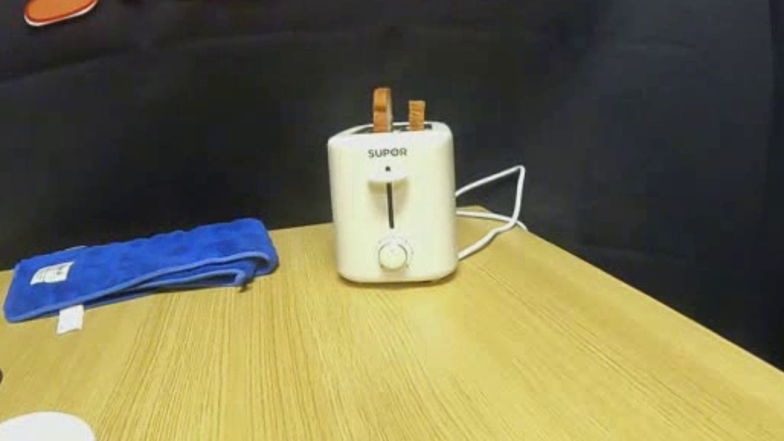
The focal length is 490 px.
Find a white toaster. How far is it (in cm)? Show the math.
Pixel: (392, 171)
Endpoints: (333, 206), (454, 201)
Apparent size = sqrt((454 - 333)^2 + (206 - 201)^2) = 121 px
Real size: about 12.1 cm
Distance = focal length * real size / apparent size = 490 * 12.1 / 121 = 49.0 cm
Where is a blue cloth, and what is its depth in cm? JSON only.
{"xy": [223, 252], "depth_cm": 54.5}
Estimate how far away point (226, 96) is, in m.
0.59
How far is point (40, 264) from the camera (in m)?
0.51
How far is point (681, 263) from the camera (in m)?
0.71
